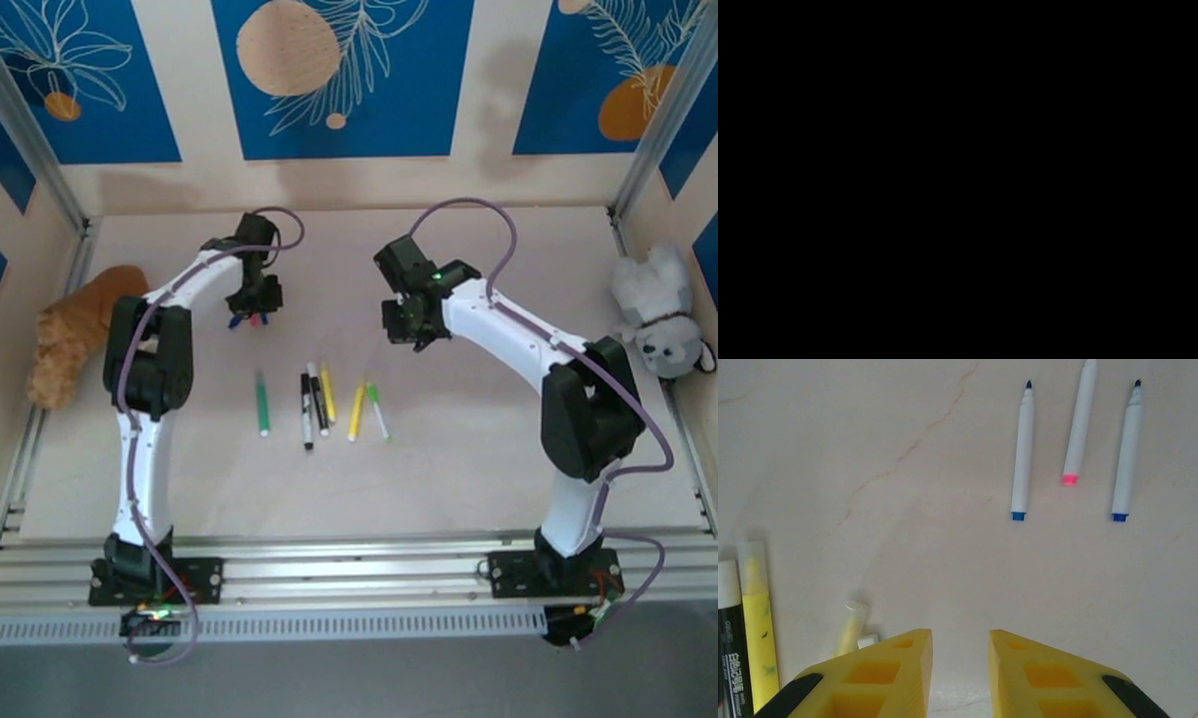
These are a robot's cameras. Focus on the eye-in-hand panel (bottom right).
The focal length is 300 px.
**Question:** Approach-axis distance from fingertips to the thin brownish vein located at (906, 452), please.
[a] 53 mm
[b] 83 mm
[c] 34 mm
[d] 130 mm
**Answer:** d

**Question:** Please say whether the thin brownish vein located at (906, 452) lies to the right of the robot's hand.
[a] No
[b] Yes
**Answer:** a

